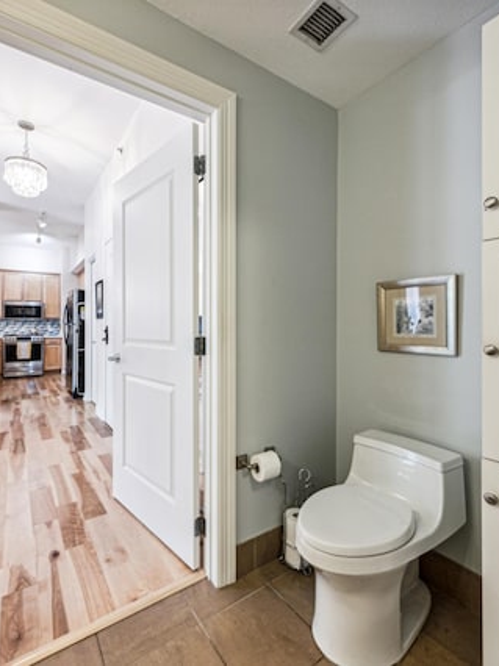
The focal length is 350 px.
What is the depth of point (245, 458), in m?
1.565
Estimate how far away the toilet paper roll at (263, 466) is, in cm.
155.4
